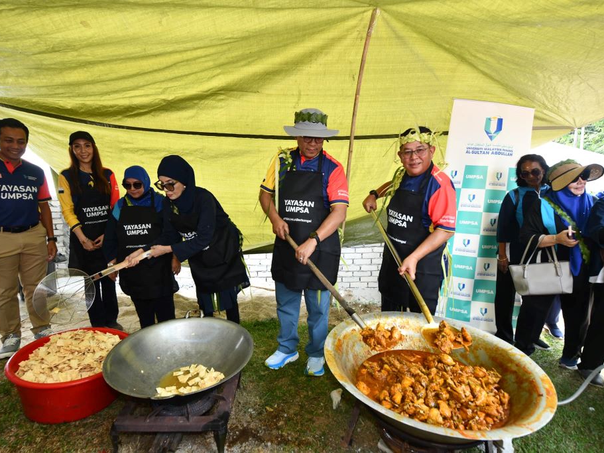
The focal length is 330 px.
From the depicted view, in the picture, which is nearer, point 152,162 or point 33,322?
point 33,322

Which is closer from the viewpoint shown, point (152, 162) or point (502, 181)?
point (502, 181)

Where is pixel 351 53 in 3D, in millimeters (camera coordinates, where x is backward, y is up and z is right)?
(-2727, 1435, 402)

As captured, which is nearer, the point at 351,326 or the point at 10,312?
the point at 351,326

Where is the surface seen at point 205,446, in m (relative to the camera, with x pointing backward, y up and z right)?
(-2.02, -1.38, -0.61)

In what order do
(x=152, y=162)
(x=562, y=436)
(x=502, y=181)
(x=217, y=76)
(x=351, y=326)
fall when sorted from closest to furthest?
(x=351, y=326) < (x=562, y=436) < (x=217, y=76) < (x=502, y=181) < (x=152, y=162)

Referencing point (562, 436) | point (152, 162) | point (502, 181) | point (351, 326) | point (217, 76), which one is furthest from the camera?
point (152, 162)

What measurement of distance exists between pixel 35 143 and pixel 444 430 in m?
4.69

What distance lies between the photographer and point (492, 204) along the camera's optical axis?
11.1 ft

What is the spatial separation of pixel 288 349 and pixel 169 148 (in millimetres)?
2662

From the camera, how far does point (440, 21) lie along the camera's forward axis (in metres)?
2.28

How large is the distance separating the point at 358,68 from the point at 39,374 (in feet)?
11.0

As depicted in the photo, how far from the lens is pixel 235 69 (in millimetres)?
2753

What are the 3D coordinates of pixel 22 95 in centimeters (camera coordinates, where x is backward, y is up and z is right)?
(-292, 122, -261)

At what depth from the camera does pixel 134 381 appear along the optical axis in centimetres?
186

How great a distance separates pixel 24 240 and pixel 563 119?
5.73m

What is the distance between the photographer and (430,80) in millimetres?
3099

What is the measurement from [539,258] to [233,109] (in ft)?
10.1

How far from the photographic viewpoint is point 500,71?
2975mm

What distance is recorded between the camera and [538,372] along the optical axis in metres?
1.55

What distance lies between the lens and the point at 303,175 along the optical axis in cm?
239

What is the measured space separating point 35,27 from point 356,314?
8.37ft

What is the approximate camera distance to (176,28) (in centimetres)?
207
